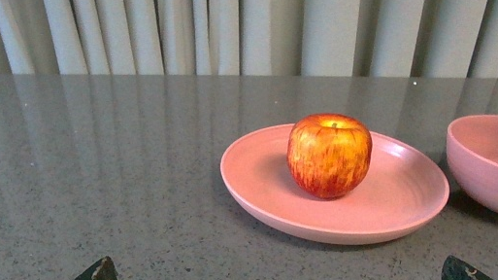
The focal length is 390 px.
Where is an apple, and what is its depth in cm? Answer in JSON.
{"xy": [329, 145], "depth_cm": 30.2}
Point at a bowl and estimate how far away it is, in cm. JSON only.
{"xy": [497, 153], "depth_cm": 37.6}
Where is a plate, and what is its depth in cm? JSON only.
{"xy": [403, 192], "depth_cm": 34.5}
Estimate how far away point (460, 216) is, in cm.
33.0
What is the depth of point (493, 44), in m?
0.69
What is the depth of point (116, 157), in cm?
42.3
